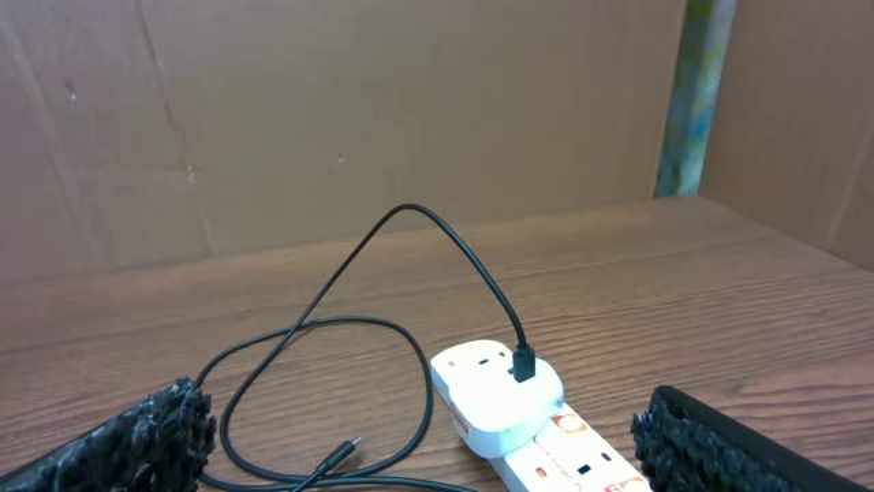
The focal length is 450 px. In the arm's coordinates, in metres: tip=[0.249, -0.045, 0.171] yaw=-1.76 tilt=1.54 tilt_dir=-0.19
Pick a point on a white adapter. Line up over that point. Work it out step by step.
White adapter: at (501, 409)
Where the gripper would land: below the picture
Gap right in the picture ≈ 0.031 m
Gap up in the picture ≈ 0.119 m
Picture right, in the arm's axes = (cos(yaw), sin(yaw)) = (cos(-1.76), sin(-1.76)) = (-0.188, -0.982)
Picture up, in the arm's axes = (-sin(yaw), cos(yaw)) = (0.982, -0.188)
Move = gap right × picture right + gap up × picture up = 0.031 × (-0.188, -0.982) + 0.119 × (0.982, -0.188) = (0.111, -0.053) m
Target = tip + move = (0.249, -0.045) + (0.111, -0.053) = (0.360, -0.098) m
Length of the move = √(0.111² + (-0.053)²) = 0.123 m
Lined up already (within 0.02 m)? 0.123 ≥ 0.02, so no
